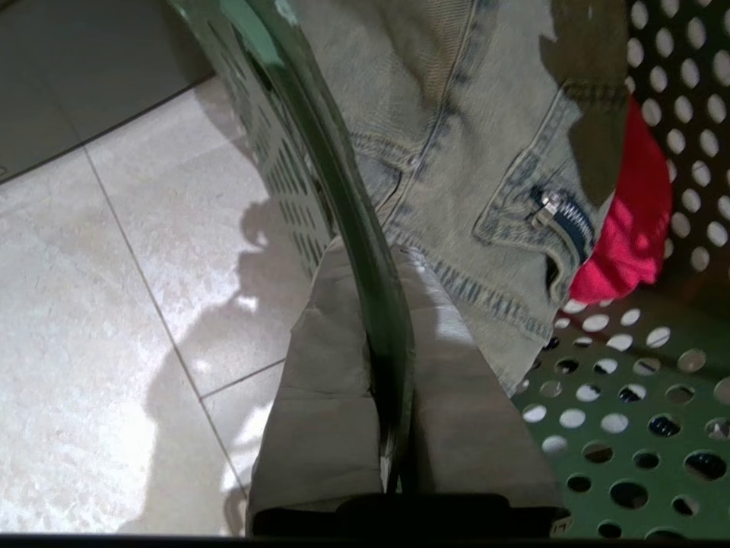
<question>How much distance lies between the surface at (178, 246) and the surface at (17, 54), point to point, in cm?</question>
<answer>31.9 cm</answer>
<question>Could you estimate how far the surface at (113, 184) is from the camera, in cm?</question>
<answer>72.4 cm</answer>
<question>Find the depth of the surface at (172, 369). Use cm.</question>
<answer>72.8 cm</answer>
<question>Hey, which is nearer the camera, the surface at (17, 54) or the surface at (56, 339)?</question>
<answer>the surface at (17, 54)</answer>
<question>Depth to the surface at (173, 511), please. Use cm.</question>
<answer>72.4 cm</answer>
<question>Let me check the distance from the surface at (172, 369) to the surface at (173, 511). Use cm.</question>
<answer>21.6 cm</answer>
